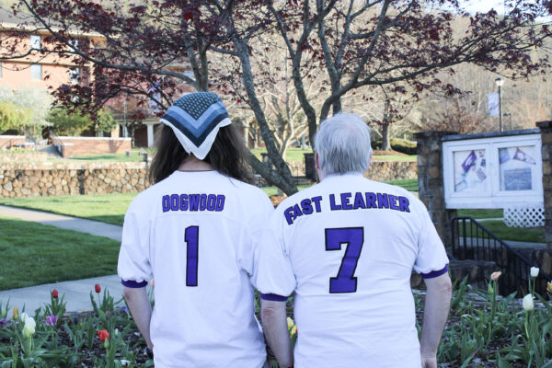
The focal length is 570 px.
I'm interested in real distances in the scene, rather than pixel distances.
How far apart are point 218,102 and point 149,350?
1.14 metres

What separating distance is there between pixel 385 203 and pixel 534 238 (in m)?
10.8

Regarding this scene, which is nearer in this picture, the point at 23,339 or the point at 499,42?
the point at 23,339

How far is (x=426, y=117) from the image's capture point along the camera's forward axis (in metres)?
46.9

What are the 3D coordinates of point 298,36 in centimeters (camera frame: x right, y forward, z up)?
(75, 1898, 491)

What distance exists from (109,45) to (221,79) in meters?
1.50

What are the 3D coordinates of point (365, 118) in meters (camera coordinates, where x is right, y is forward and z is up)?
(4.37, 27.80, 3.20)

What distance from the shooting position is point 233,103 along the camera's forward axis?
22.7 metres

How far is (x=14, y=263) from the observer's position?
823 centimetres

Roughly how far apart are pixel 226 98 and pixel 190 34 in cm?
1701

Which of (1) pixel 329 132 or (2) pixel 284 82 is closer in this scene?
(1) pixel 329 132

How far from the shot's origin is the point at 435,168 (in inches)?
390

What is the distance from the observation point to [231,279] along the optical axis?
7.04 ft

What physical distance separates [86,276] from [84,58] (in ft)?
9.43

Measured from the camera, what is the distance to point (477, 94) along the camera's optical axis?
149ft

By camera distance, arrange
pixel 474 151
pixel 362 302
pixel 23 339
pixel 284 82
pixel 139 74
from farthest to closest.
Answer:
pixel 284 82 → pixel 474 151 → pixel 139 74 → pixel 23 339 → pixel 362 302

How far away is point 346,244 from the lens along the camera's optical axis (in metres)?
1.99

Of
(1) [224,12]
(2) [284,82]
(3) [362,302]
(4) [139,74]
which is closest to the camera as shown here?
(3) [362,302]

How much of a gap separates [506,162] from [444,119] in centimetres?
2836

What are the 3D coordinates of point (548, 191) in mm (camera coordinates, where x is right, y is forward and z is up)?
(4152, 8688, -119)

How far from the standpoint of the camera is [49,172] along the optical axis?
2292 centimetres

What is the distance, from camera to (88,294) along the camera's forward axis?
657cm

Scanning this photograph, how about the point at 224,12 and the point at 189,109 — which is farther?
the point at 224,12
